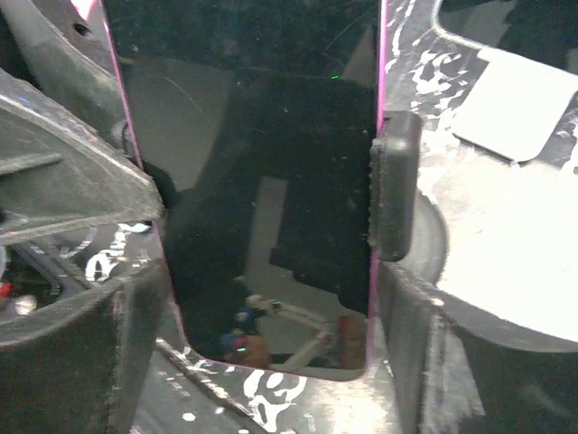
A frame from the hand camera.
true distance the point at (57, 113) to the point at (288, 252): 80 mm
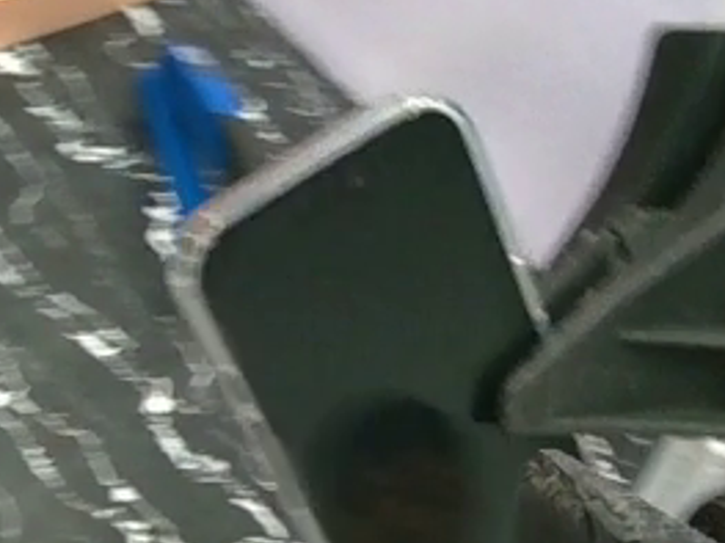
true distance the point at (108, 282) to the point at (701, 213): 348 mm
